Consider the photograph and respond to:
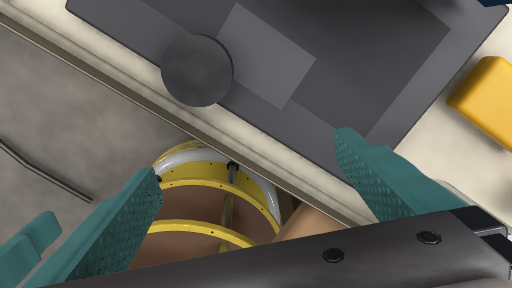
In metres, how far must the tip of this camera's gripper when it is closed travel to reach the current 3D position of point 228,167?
0.937

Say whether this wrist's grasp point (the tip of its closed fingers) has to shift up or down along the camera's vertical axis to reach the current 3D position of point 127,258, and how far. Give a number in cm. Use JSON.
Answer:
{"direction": "down", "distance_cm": 3.7}

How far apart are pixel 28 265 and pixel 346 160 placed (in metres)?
0.242

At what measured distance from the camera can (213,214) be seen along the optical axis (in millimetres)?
922

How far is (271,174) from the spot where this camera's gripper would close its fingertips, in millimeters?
252

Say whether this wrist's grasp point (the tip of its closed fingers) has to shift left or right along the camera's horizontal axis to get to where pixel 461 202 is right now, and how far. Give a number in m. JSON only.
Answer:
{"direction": "right", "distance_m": 0.068}

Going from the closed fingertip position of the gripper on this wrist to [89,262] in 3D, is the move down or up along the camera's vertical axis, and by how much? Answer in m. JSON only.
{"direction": "down", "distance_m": 0.029}

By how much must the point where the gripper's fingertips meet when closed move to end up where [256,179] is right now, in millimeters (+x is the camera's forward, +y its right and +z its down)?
(970, 8, 123)

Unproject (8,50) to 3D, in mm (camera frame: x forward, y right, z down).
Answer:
(1171, -964, -364)

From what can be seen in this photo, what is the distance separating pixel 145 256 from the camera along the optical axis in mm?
690

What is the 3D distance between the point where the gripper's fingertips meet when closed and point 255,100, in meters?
0.224

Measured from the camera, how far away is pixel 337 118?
408 mm

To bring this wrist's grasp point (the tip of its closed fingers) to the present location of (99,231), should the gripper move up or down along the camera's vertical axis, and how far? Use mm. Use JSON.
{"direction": "down", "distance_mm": 21}

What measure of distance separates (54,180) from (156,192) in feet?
4.589

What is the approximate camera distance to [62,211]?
55.21 inches

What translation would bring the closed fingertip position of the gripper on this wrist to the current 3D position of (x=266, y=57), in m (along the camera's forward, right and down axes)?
(0.193, 0.019, -0.122)

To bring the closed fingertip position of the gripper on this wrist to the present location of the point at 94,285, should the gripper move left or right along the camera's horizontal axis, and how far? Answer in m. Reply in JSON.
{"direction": "left", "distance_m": 0.033}

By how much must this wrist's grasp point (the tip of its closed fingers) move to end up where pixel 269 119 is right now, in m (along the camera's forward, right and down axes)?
(0.222, 0.024, -0.047)

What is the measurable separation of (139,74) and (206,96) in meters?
0.110

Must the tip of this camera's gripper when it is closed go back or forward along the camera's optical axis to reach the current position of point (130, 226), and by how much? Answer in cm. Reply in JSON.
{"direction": "back", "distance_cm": 4.3}
